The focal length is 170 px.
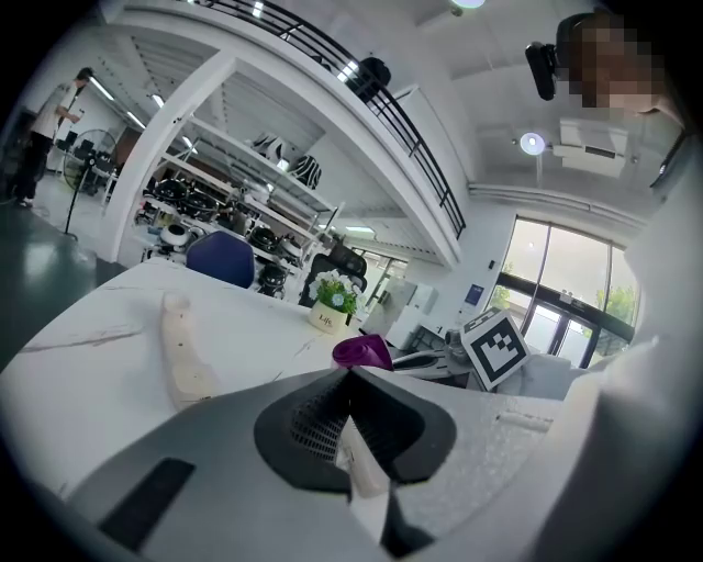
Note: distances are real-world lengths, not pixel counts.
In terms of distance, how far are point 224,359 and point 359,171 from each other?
3026mm

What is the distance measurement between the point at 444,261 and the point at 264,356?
13.321 ft

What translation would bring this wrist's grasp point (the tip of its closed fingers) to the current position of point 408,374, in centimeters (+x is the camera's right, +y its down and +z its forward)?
(6.5, 6.2, 7.4)

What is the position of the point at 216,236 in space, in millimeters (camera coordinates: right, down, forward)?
(-821, -286, 857)

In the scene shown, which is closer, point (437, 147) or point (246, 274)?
point (246, 274)

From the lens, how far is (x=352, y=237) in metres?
5.360

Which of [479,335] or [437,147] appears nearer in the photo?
[479,335]

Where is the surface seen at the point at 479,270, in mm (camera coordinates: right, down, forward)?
(2955, -266, 3195)

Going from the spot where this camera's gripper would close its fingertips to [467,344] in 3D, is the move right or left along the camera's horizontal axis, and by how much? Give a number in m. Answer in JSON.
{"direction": "right", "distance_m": 0.117}

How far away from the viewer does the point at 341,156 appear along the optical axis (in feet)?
7.368

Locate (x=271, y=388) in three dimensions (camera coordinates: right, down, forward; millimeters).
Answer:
(-39, 54, 71)

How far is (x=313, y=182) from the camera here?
170.4 cm

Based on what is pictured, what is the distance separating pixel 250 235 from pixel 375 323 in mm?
3532

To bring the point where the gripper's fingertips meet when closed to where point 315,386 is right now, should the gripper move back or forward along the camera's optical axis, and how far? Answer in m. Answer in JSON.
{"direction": "back", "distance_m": 0.032}

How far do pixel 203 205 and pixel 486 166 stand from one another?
21.122 feet

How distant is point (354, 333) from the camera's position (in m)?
0.631

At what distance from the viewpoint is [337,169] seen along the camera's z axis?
263.1 centimetres

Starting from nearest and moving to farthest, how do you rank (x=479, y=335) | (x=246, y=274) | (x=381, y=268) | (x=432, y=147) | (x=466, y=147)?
1. (x=479, y=335)
2. (x=246, y=274)
3. (x=432, y=147)
4. (x=466, y=147)
5. (x=381, y=268)

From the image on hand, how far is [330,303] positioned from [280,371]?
26.9 centimetres

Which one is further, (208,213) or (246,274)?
(208,213)

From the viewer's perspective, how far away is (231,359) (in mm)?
210

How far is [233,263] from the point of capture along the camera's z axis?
0.917 meters

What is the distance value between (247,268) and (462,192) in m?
4.902

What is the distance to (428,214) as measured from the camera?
258.1 cm

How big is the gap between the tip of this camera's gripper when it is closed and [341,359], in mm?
134

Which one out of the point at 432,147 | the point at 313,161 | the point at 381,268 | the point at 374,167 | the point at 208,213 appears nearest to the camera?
the point at 208,213

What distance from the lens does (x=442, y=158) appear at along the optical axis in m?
2.758
